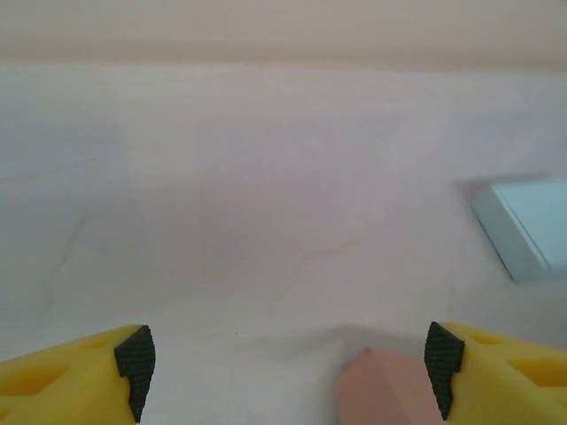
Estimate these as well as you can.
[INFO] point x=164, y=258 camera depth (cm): 32
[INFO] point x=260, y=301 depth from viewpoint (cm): 31
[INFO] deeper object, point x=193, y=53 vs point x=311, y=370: point x=193, y=53
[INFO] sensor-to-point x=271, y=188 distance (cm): 38
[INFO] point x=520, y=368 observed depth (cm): 7
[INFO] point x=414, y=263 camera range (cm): 36
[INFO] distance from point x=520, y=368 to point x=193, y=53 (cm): 49
